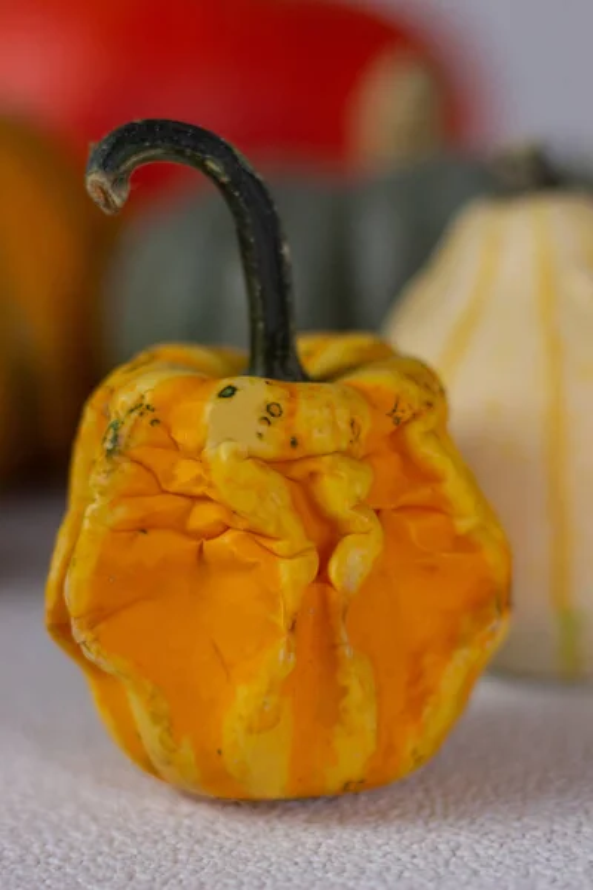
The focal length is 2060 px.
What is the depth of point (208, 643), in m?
0.304
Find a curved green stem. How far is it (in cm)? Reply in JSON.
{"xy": [243, 212], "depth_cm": 32.1}
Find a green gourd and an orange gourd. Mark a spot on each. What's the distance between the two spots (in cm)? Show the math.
Green gourd: at (322, 238), depth ≈ 56.0 cm
Orange gourd: at (272, 537), depth ≈ 30.1 cm
Gap in the image plane ≈ 7.1 cm
Depth gap = 56.0 - 30.1 = 25.9 cm
Total distance = √(gap in the image plane² + depth gap²) = √(7.1² + 25.9²) = 26.9 cm
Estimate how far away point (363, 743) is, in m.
0.305
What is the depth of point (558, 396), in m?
0.363
